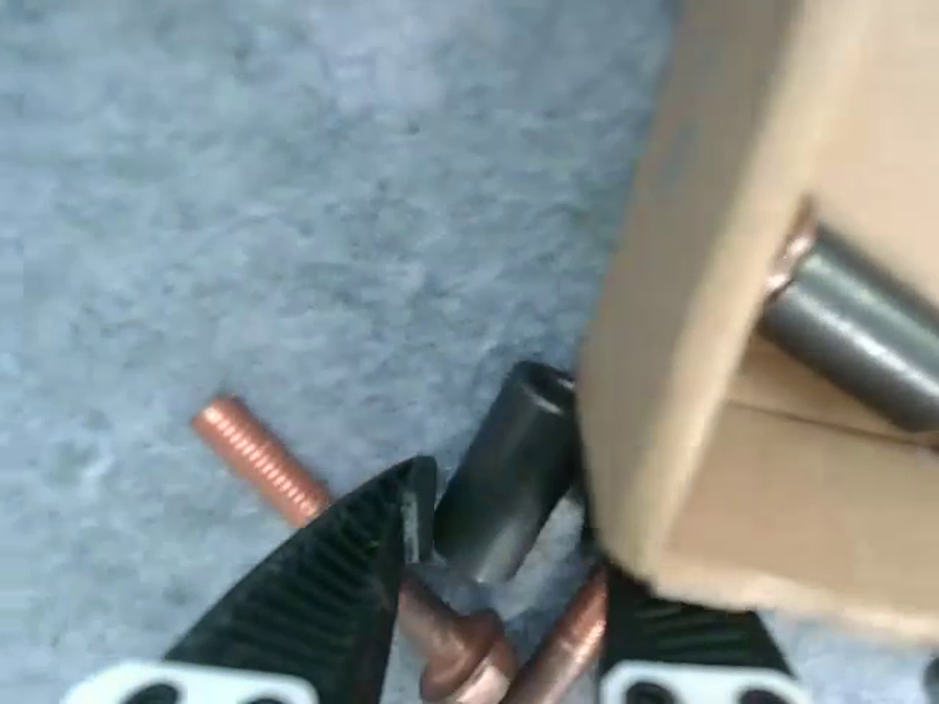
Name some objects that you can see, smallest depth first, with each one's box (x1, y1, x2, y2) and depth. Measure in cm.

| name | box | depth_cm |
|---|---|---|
| cardboard box | [580, 0, 939, 641] | 8.6 |
| black metal cylinder | [760, 226, 939, 433] | 8.7 |
| black metal cylinder | [434, 361, 580, 582] | 10.3 |
| copper bolt | [192, 396, 516, 704] | 11.7 |
| copper bolt | [502, 568, 607, 704] | 12.3 |

